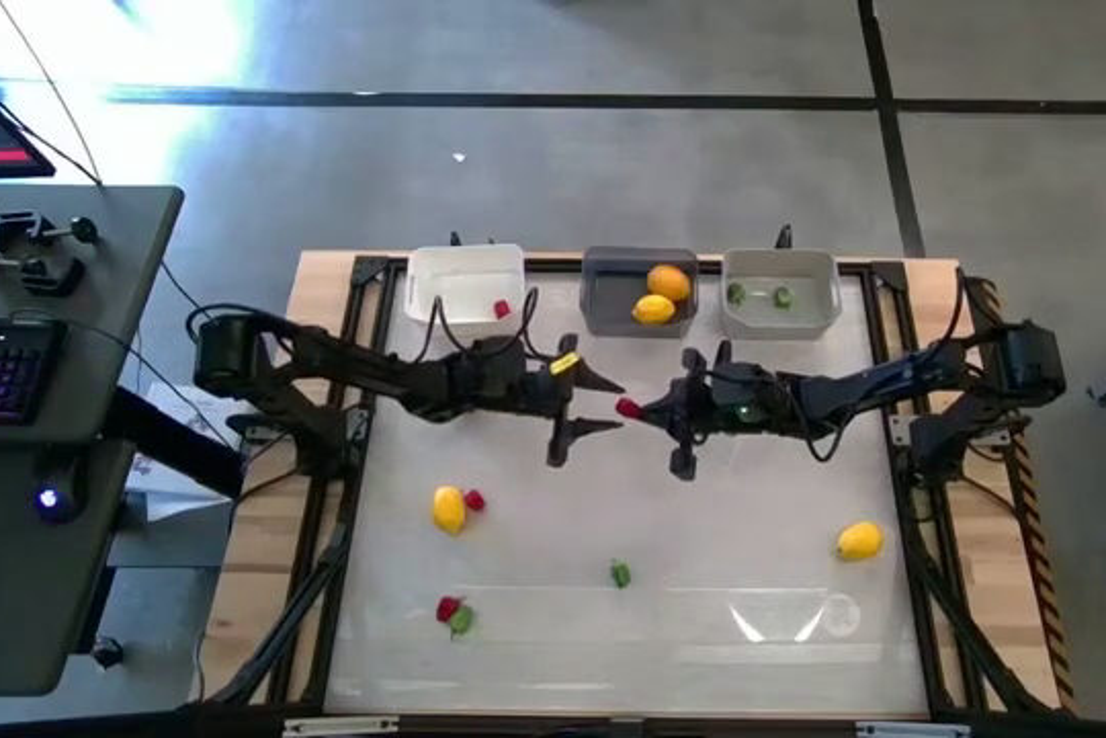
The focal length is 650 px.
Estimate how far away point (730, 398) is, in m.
0.790
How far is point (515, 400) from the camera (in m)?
0.868
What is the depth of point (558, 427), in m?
0.889
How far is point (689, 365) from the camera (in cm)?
91.2
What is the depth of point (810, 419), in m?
0.813
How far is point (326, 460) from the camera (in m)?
0.919
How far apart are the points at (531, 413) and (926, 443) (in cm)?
54.3
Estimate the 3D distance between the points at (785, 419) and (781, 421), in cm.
1.0
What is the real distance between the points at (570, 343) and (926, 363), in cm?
44.6
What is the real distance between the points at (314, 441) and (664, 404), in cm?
48.4
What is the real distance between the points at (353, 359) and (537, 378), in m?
0.234
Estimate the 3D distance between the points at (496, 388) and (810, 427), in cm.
39.6
